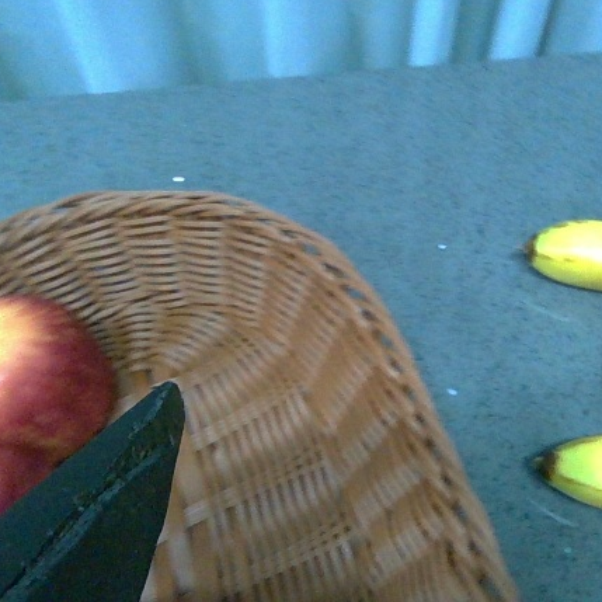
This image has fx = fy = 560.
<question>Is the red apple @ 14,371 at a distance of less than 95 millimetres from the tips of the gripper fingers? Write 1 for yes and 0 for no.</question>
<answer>0</answer>
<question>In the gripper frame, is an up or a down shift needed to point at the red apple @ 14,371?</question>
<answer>down</answer>
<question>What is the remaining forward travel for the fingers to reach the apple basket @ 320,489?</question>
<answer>88 millimetres</answer>
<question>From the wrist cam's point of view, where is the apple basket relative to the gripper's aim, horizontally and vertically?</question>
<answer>25 millimetres to the left and 135 millimetres down</answer>
